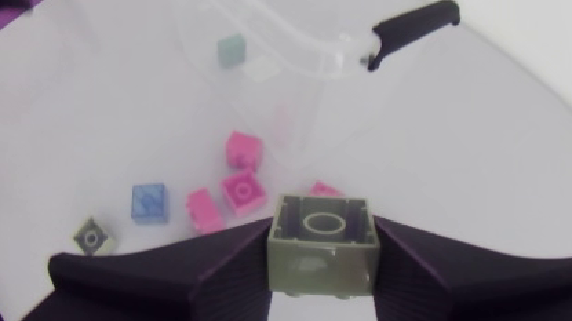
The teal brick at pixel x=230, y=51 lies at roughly 0.256 meters from the camera.
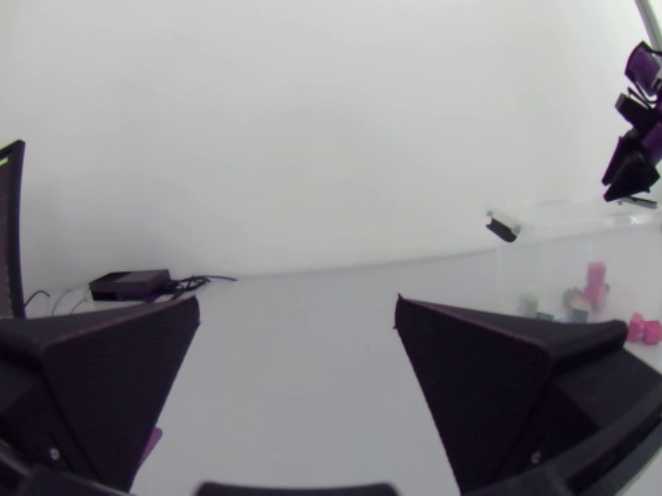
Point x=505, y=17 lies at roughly 0.612 meters from the camera.
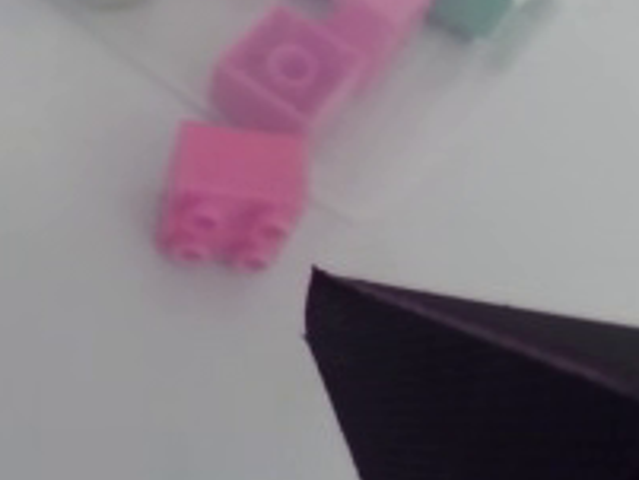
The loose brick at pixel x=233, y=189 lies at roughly 0.163 meters from the camera.
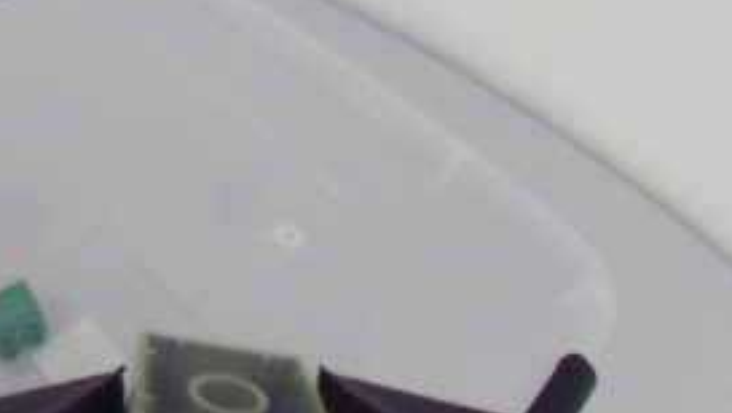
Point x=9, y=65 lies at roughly 0.257 meters from the camera.
